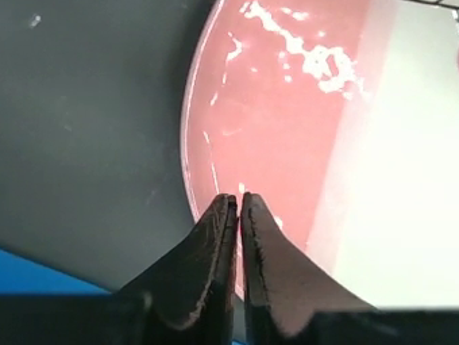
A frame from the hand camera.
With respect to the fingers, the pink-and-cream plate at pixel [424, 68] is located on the right.
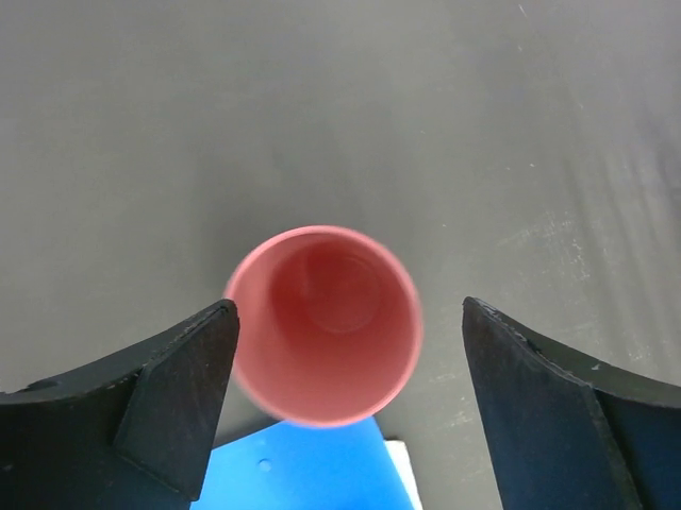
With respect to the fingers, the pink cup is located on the left.
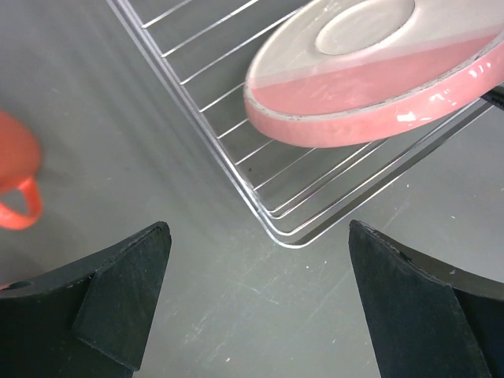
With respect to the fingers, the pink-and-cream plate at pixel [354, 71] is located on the right.
